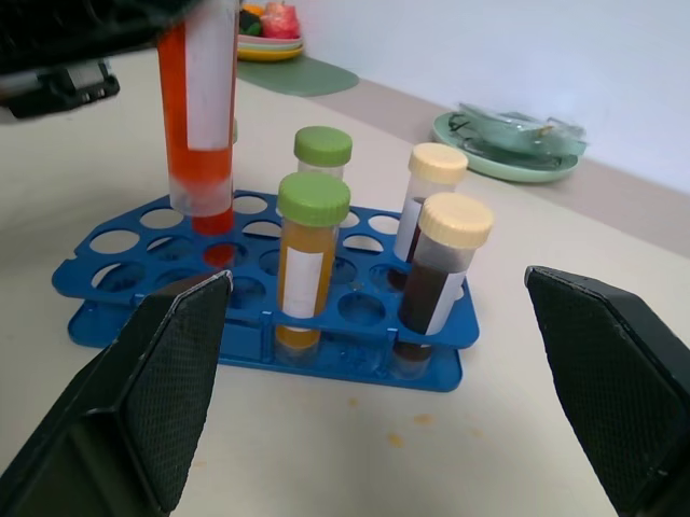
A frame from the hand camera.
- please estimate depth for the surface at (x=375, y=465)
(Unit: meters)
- about 0.212 meters
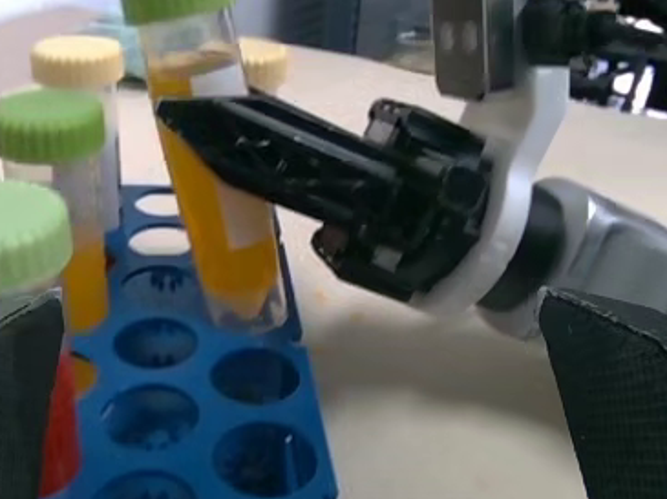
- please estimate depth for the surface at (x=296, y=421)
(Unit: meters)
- about 0.202 meters
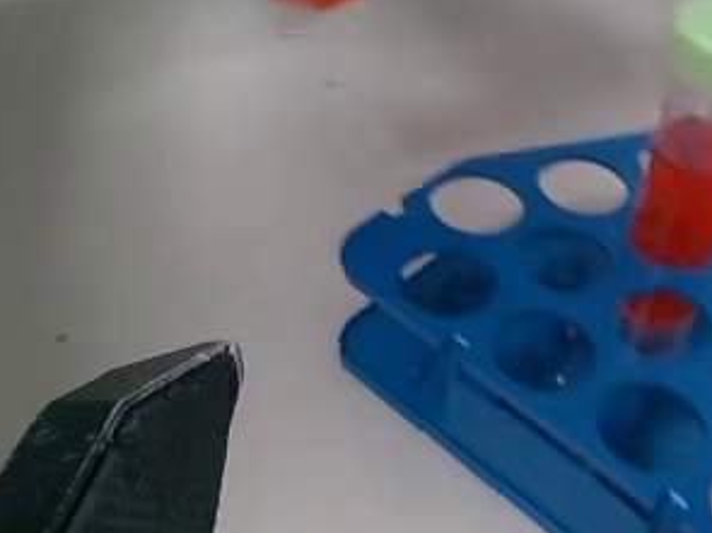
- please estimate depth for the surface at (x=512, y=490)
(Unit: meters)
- about 0.254 meters
